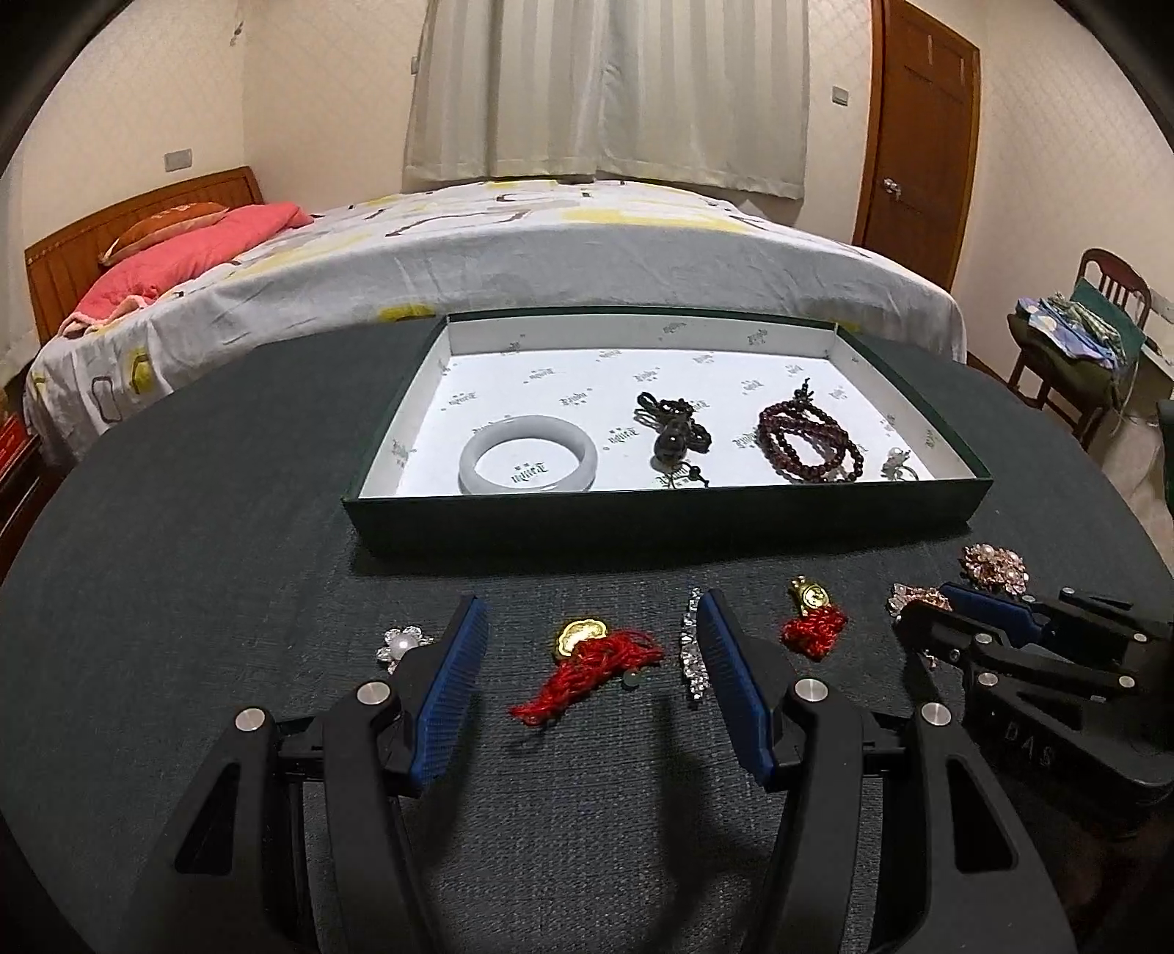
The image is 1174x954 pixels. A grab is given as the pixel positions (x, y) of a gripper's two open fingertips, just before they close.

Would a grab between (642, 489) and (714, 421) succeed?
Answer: No

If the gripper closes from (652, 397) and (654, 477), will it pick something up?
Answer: Yes

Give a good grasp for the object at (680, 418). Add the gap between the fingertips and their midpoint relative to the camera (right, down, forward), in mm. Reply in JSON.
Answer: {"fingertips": [[624, 449], [729, 437]], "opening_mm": 62, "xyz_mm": [46, -26, 238]}

